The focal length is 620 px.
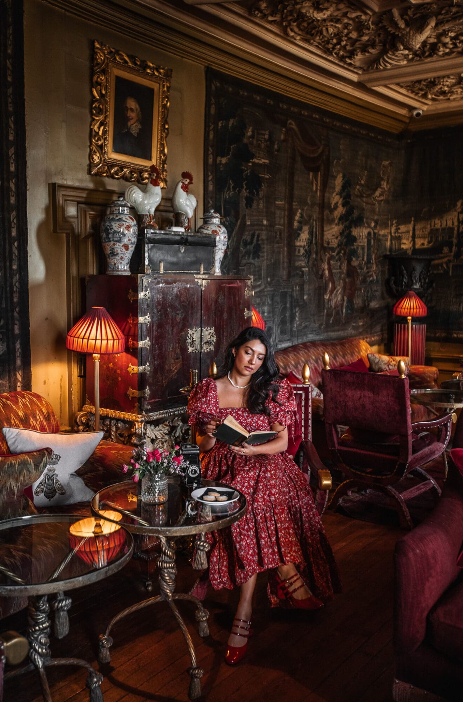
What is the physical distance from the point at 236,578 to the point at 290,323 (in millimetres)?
4463

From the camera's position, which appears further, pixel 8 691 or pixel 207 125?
pixel 207 125

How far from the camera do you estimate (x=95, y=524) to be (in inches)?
110

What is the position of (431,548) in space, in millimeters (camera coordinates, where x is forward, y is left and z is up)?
(2553, -820, -807)

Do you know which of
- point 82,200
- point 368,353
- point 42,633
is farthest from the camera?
point 368,353

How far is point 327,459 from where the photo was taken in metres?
6.22

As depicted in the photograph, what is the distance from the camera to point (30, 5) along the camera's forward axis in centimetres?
427

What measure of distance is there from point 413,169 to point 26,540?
832 cm

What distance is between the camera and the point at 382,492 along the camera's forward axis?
190 inches

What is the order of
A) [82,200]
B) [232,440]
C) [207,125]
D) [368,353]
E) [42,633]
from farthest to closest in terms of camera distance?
[368,353], [207,125], [82,200], [232,440], [42,633]

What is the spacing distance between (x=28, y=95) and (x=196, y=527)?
329cm

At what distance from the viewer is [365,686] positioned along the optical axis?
284 cm

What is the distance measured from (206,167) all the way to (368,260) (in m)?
3.78

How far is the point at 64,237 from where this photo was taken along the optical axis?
15.4 ft

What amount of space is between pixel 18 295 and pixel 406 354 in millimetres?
6204

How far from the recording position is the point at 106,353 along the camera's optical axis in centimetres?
425

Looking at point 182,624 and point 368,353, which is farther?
point 368,353

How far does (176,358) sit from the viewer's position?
4.84 metres

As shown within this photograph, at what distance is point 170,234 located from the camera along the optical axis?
15.8 feet

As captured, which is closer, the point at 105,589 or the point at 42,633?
the point at 42,633

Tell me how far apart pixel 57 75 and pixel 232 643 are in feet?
12.8

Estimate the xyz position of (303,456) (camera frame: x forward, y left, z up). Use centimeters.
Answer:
(513, -59, -87)

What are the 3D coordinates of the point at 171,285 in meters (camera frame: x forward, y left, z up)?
(4.77, 0.46, 0.50)
